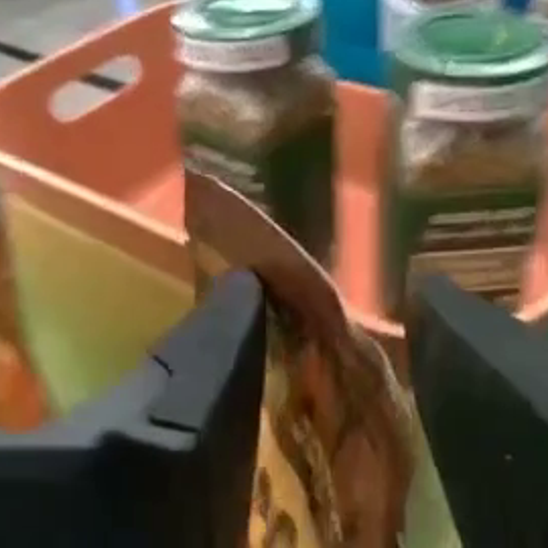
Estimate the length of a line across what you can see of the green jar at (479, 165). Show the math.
Real size ≈ 4.1 cm
Endpoints: (389, 161), (545, 169)
Size in the image = √((545 - 389)² + (169 - 161)²) = 156 px
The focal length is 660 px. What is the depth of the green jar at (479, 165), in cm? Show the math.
Depth = focal length · real size / size in the image = 660 · 4.1 / 156 = 17.3 cm
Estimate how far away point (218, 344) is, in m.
0.08
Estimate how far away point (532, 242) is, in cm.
18.3
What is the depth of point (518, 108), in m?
0.16
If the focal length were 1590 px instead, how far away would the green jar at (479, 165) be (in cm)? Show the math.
Depth = focal length · real size / size in the image = 1590 · 4.1 / 156 = 41.8 cm
